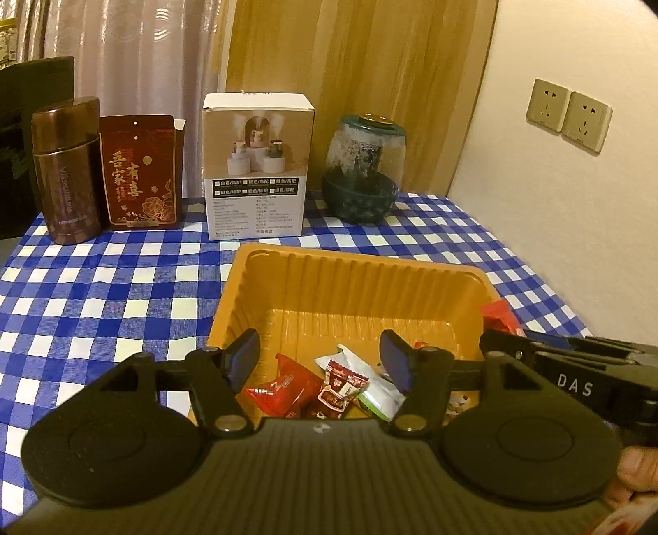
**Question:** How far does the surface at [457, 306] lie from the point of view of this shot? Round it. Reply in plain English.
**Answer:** The surface at [457, 306] sits 13 inches from the camera.

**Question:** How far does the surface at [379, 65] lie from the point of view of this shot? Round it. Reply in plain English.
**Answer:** The surface at [379, 65] sits 18 inches from the camera.

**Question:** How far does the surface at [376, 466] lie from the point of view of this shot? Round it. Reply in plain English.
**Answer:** The surface at [376, 466] sits 2 inches from the camera.

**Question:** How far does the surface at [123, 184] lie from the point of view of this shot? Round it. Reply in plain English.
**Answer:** The surface at [123, 184] sits 13 inches from the camera.

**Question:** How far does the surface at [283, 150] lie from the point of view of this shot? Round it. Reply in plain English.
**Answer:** The surface at [283, 150] sits 14 inches from the camera.

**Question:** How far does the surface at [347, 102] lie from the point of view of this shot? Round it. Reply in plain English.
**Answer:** The surface at [347, 102] sits 19 inches from the camera.

